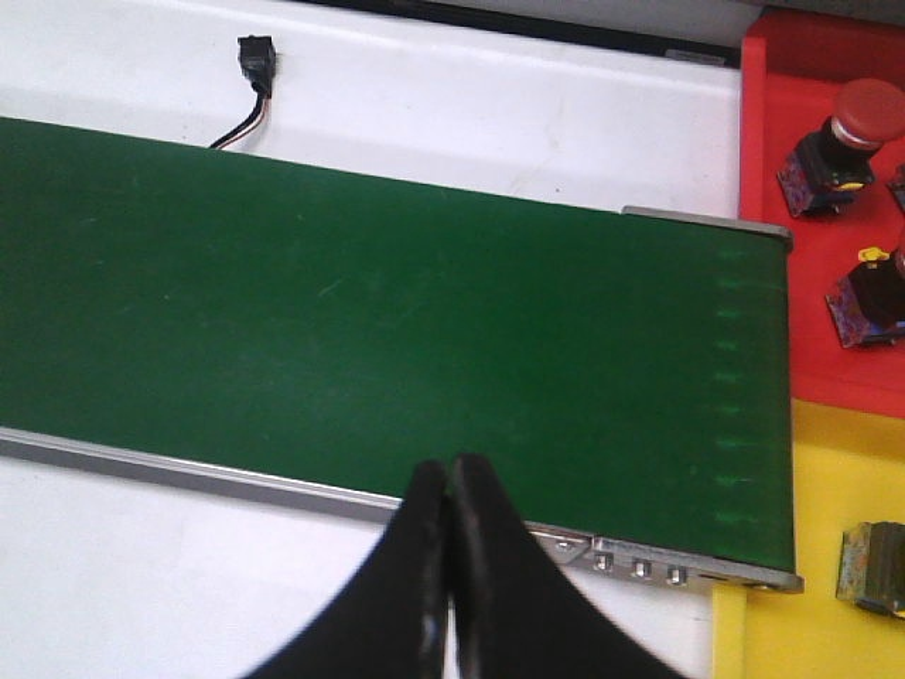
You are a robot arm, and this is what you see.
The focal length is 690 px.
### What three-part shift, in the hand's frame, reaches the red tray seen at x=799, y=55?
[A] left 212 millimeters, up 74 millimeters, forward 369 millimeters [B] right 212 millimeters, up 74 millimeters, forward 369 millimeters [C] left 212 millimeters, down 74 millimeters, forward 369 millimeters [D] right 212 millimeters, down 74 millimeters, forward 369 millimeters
B

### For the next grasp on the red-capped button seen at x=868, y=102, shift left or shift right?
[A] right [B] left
A

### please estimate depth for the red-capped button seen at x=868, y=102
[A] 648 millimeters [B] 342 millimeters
B

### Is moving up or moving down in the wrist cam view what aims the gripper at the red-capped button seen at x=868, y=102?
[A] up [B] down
A

